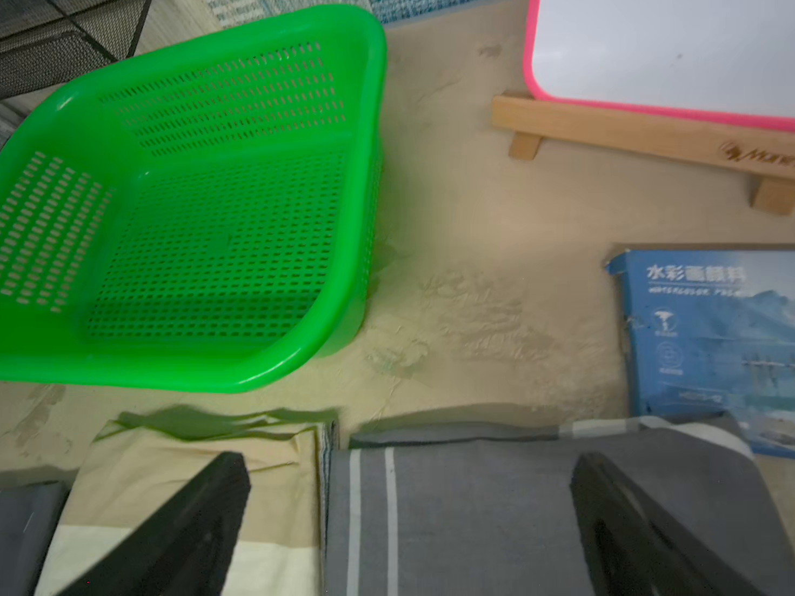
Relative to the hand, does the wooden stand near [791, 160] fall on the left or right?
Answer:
The wooden stand near [791, 160]? right.
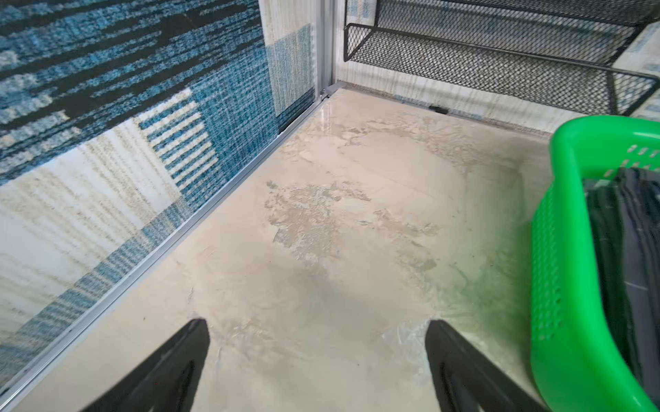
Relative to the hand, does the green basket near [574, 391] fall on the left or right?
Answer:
The green basket near [574, 391]? right.
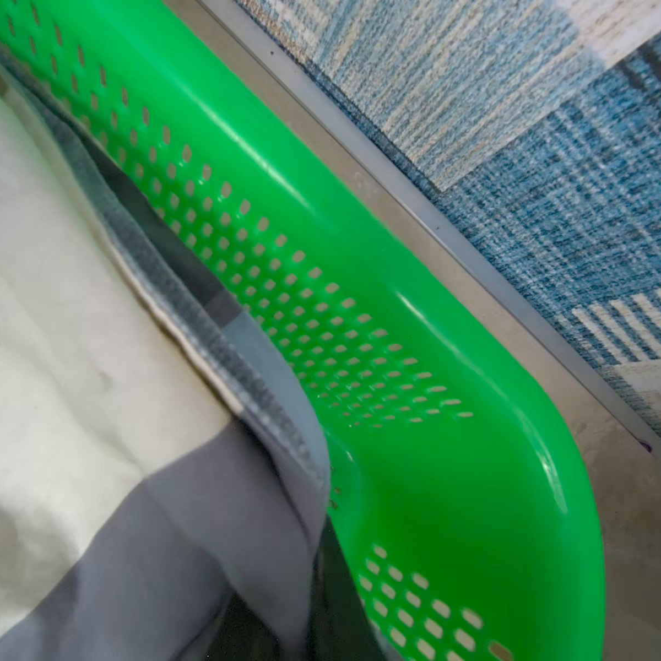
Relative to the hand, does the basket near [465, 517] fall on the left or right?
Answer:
The basket near [465, 517]? right.
